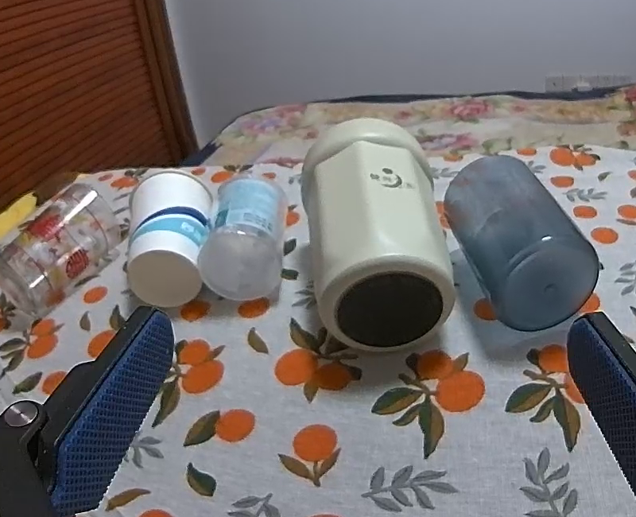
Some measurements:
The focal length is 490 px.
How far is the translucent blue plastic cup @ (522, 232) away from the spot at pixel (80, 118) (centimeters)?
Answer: 110.7 centimeters
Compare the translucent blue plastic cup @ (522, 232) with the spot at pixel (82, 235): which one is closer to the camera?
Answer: the translucent blue plastic cup @ (522, 232)
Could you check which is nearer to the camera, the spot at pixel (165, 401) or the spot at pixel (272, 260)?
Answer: the spot at pixel (165, 401)
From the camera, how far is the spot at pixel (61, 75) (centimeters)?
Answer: 96.8 centimeters
